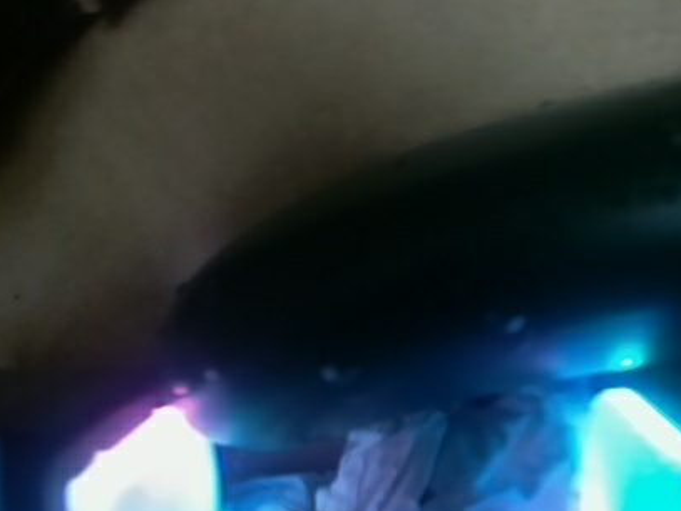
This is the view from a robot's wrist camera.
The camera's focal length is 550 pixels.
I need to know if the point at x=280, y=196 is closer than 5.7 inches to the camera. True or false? True.
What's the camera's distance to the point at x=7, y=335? 2.8 inches.
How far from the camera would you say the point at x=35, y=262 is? 2.7 inches.
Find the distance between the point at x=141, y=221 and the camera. 2.6 inches.
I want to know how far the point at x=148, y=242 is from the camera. 2.6 inches.
